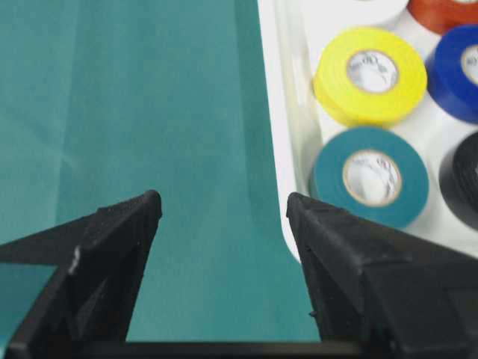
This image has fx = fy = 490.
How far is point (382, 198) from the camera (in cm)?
31.2
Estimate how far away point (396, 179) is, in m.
0.307
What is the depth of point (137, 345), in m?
0.077
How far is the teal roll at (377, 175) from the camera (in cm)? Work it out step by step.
True size: about 7.1 cm
Edge pixels: (320, 153), (427, 194)
Size in pixels = sqrt((427 - 320)^2 + (194 - 153)^2) = 115 px
Distance = focal length * true size / size in pixels = 490 * 7.1 / 115 = 30.3 cm
